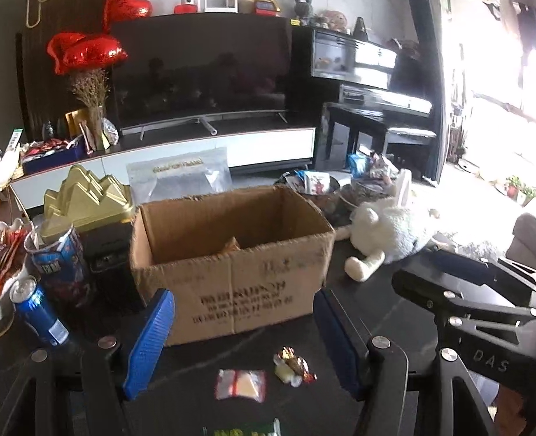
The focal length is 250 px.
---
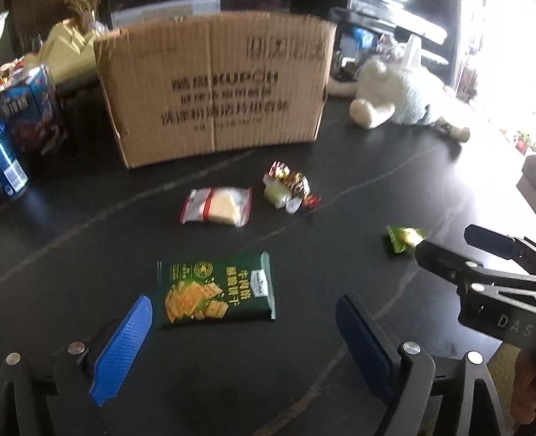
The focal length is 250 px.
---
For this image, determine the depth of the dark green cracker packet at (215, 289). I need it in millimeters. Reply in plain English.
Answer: The image puts the dark green cracker packet at (215, 289) at a depth of 169 millimetres.
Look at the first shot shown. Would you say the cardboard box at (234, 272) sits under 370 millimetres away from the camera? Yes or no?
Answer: Yes
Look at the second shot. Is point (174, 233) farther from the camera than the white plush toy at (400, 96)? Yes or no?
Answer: No
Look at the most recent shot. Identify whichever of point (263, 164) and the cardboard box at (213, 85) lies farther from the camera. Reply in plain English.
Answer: Measured from the camera, the farther of point (263, 164) and the cardboard box at (213, 85) is point (263, 164).
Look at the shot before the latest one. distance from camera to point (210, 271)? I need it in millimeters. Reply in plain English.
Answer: Measured from the camera, point (210, 271) is 250 millimetres away.
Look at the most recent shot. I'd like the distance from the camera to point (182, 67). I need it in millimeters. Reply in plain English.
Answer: Point (182, 67) has a depth from the camera of 187 millimetres.
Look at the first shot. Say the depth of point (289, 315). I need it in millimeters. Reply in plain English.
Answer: The camera sees point (289, 315) at a depth of 347 millimetres.
